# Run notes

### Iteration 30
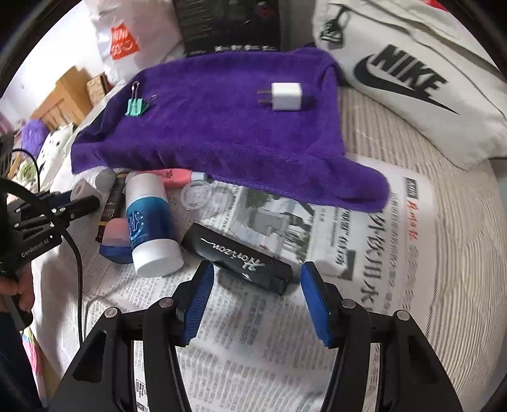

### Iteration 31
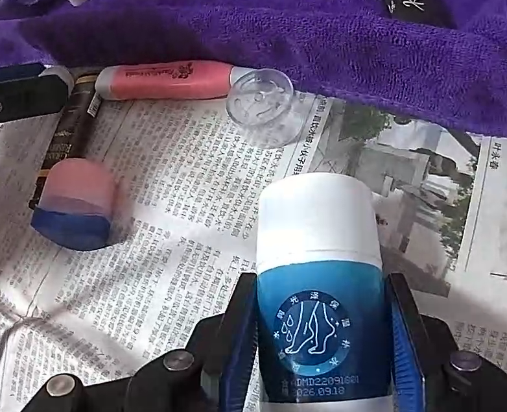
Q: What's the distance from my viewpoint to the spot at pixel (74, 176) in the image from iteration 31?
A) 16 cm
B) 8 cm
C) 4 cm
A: A

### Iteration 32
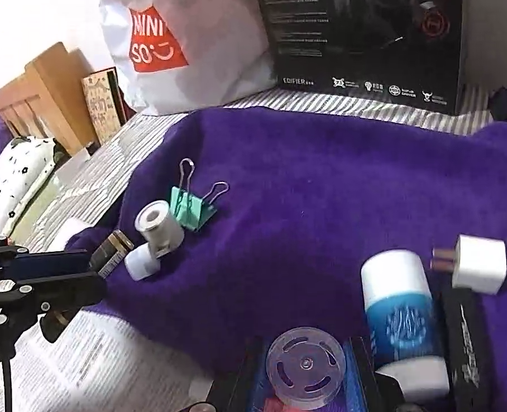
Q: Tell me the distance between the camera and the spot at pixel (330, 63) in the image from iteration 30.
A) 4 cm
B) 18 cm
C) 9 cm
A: B
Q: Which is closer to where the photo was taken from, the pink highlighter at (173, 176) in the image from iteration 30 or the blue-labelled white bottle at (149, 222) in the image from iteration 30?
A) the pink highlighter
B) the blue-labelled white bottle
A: B
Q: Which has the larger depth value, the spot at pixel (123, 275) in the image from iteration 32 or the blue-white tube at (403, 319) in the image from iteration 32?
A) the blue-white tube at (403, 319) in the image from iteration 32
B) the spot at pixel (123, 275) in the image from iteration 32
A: B
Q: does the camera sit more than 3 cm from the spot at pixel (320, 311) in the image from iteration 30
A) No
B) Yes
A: B
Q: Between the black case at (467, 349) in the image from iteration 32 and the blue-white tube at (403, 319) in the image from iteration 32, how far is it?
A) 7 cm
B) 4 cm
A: B
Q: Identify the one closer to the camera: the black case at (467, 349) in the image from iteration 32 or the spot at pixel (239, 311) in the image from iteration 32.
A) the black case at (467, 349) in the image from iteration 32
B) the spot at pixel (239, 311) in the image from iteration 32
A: A
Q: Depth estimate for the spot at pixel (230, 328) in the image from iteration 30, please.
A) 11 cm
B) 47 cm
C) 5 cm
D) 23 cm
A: A
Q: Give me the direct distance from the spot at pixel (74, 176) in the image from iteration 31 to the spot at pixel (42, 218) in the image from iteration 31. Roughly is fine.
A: 2 cm
